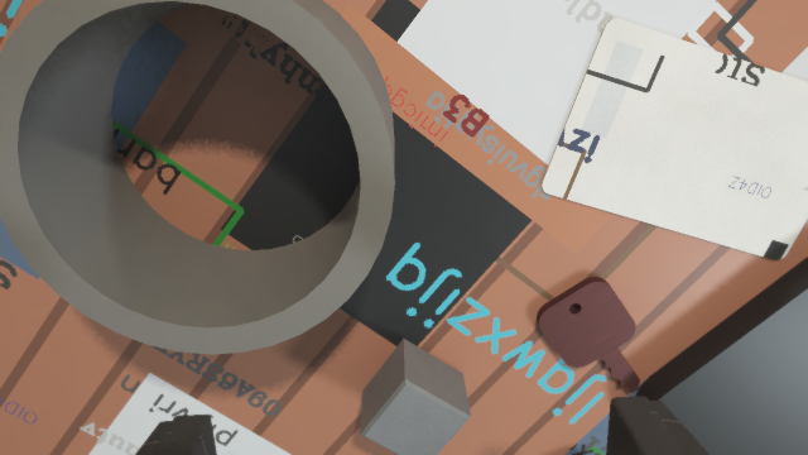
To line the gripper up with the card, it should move 86mm right and 45mm up.
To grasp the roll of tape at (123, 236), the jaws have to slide left.
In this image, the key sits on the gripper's right.
